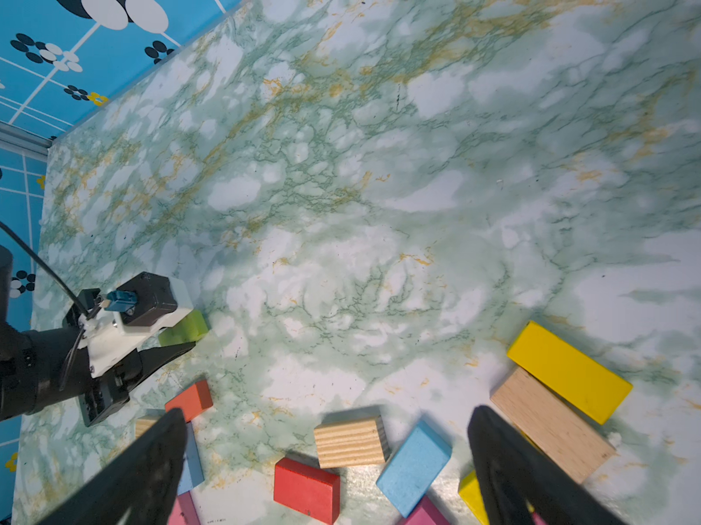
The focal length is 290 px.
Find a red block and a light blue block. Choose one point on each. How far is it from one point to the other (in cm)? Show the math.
Red block: pixel (305, 485), depth ≈ 24.4 cm
Light blue block: pixel (416, 463), depth ≈ 21.1 cm
Difference across the image ≈ 9.0 cm
Depth difference = 24.4 − 21.1 = 3.3 cm
Total distance = √(difference across the image² + depth difference²) = √(9.0² + 3.3²) = 9.6 cm
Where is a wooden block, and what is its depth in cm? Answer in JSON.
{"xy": [580, 379], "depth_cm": 17.7}
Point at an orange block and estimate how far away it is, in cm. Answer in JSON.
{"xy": [194, 401], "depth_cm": 31.2}
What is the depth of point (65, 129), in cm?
65.1
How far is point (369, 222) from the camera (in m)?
0.27
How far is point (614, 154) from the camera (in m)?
0.20
